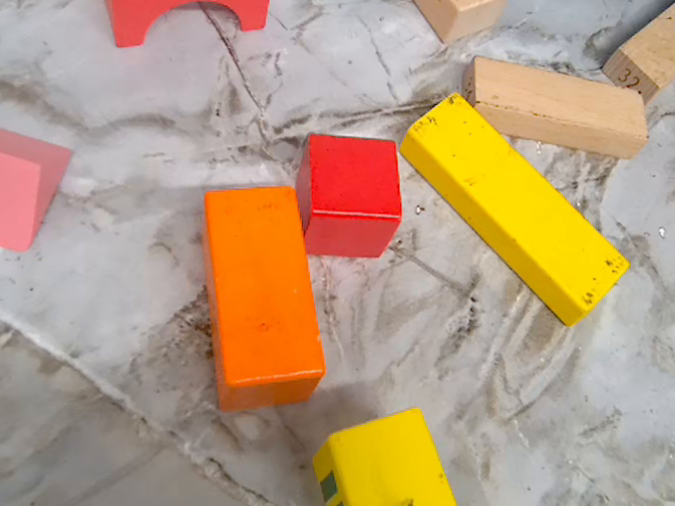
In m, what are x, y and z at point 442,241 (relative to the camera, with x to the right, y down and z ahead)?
(0.038, -0.004, 0.245)

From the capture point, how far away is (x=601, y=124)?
0.869 ft

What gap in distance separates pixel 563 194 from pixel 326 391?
0.123 meters

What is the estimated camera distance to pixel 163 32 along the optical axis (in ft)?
0.833

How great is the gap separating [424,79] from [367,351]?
0.366 feet

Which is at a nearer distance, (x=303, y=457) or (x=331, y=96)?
(x=303, y=457)

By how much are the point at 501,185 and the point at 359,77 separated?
7.0cm

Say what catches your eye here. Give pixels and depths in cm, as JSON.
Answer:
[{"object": "orange block", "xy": [262, 298], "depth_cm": 19.1}, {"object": "yellow bar", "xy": [513, 206], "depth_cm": 23.9}]

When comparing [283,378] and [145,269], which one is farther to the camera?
[145,269]

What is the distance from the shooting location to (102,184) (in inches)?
8.83

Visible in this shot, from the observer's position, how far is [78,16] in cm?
24.8

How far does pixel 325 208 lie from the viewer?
0.695ft

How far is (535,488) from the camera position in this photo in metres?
0.217

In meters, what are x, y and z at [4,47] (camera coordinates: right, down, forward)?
(-0.118, -0.068, 0.236)

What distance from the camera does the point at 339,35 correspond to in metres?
0.272

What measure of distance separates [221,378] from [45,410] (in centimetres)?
5.1

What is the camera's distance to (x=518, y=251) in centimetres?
23.7
